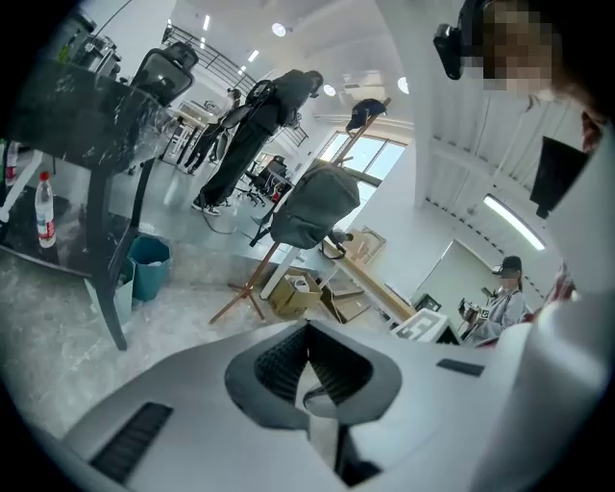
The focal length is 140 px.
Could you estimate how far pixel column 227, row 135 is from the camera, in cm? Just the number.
187

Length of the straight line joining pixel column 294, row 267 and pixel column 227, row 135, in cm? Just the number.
242

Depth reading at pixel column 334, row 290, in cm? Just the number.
199

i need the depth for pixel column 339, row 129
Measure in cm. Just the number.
515

